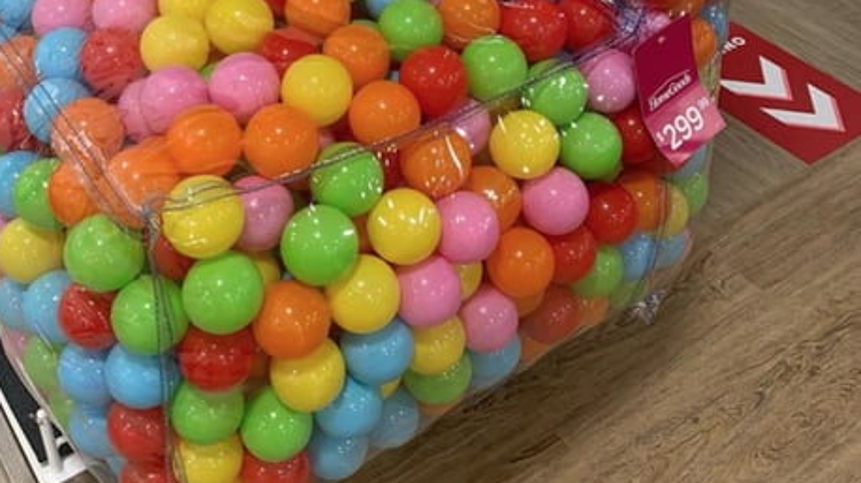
Measured point to point, the green ball at (222, 292) and the yellow ball at (365, 296) are 0.14 m apart.
Going straight from the orange ball at (281, 140) to the pink ball at (264, 213) covers 0.07 m.
The camera's distance to the red ball at (277, 478) comes out to 1.60 m.
Looking through the camera, the yellow ball at (365, 296) is about 1.55 m away.
Along the camera's viewing axis, the pink price tag at (673, 93) is 1.75 m out.
The camera is separated from the pink ball at (264, 213) by 1.53 m.
The depth of the orange ball at (281, 140) is 1.55 m.
